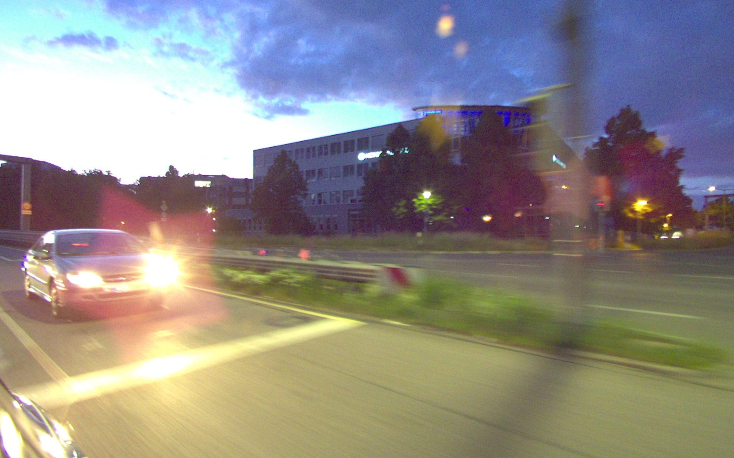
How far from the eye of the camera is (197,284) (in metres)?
10.6

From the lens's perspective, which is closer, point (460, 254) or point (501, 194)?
point (460, 254)

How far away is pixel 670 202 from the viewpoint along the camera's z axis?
124ft

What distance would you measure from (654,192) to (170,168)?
7096 cm

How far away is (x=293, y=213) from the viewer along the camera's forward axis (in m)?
58.2

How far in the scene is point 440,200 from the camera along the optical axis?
32.2 m

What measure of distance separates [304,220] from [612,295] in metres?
42.6

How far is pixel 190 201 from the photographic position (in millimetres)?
56760

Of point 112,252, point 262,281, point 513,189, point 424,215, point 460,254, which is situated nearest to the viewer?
point 112,252

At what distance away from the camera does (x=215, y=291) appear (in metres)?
9.57

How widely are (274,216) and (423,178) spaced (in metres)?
21.5

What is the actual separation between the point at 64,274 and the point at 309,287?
4.28 m

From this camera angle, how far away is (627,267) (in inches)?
570

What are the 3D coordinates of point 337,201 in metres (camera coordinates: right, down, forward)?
(-4.43, -4.05, 60.29)

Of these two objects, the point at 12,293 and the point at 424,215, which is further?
the point at 424,215

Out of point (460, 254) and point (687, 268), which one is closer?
point (687, 268)

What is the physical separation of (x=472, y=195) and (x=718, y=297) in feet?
86.6

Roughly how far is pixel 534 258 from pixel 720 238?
19.0 meters

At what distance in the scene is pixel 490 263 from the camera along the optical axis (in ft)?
54.2

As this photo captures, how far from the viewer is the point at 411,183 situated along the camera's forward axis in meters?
34.2

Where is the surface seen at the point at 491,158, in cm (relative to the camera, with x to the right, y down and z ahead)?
(1118, -612, 3586)

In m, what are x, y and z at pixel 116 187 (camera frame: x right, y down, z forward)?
(-46.60, -7.56, 73.53)

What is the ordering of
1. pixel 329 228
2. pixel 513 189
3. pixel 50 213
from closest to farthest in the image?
1. pixel 513 189
2. pixel 329 228
3. pixel 50 213
